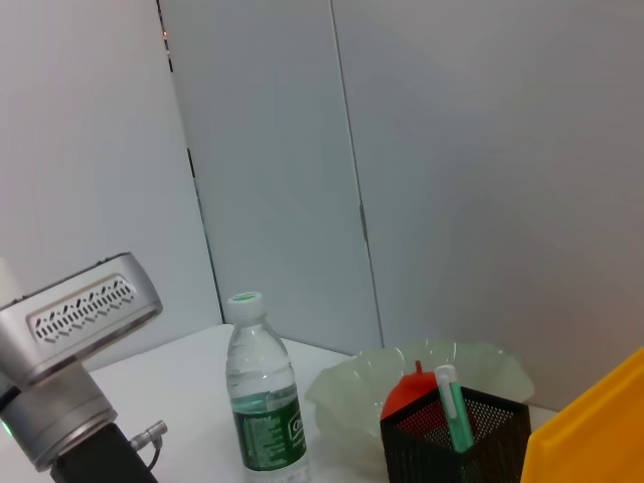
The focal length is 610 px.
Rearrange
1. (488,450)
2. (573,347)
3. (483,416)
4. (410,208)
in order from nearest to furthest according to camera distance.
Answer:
(488,450), (483,416), (573,347), (410,208)

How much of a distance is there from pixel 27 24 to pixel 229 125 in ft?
1.024

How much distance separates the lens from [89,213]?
945 millimetres

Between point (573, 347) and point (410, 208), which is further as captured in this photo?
point (410, 208)

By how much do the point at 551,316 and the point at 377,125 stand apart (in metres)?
0.277

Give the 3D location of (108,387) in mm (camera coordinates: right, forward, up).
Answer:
(-312, 869, -205)

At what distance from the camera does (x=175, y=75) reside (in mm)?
1001

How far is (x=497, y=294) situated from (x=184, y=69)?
24.70 inches

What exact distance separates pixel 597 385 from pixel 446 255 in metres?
0.280

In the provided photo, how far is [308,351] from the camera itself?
34.87 inches

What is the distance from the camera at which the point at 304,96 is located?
77.1 cm

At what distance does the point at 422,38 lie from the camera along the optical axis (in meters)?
0.613

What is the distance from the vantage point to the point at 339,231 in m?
0.788

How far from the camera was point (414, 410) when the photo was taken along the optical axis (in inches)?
17.12

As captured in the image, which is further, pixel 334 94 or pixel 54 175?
pixel 54 175

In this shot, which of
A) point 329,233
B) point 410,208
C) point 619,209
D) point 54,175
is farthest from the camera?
point 54,175

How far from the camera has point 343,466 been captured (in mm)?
571

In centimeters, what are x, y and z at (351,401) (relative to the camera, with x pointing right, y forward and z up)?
(2.4, 64.0, -16.7)

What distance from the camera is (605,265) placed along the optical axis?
0.530 m

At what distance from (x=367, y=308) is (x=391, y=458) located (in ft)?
1.238

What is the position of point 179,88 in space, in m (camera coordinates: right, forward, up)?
(-0.244, 1.003, 0.254)

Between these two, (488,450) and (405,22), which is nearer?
(488,450)

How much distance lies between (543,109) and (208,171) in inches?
23.86
